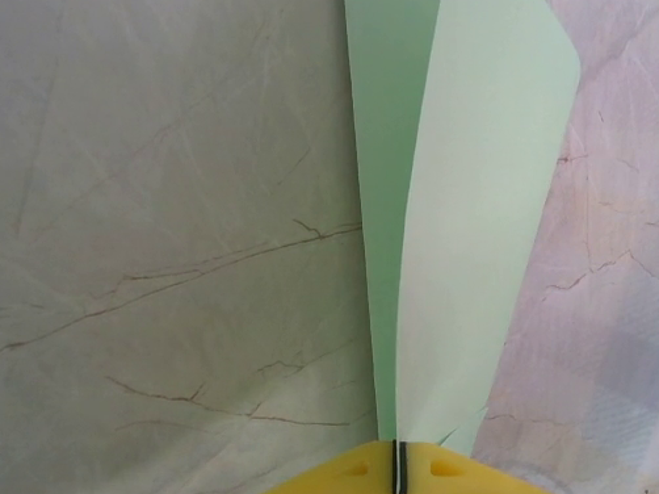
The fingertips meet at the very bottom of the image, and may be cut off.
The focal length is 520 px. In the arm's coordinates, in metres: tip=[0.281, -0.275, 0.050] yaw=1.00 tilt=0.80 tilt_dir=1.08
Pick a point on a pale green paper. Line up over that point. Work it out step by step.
Pale green paper: at (504, 63)
Spot straight below the gripper: (294, 397)
Offset right in the picture ≈ 0.066 m
Offset up in the picture ≈ 0.067 m
Picture right, in the arm's axes = (cos(yaw), sin(yaw)) = (cos(1.00), sin(1.00)) = (0.540, 0.841)
Picture up, in the arm's axes = (-sin(yaw), cos(yaw)) = (-0.841, 0.540)
Move = offset right × picture right + offset up × picture up = 0.066 × (0.540, 0.841) + 0.067 × (-0.841, 0.540) = (-0.021, 0.092) m
Goal = tip + move = (0.281, -0.275) + (-0.021, 0.092) = (0.260, -0.183) m
Length of the move = √((-0.021)² + 0.092²) = 0.094 m
Lined up before the move (within 0.02 m)? 0.094 ≥ 0.02, so no
